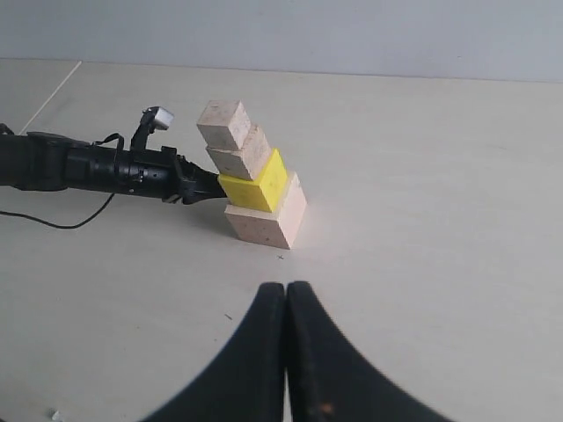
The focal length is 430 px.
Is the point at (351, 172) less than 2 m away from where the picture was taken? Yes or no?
Yes
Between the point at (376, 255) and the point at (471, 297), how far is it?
Estimated: 0.123 m.
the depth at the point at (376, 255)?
0.575 m.
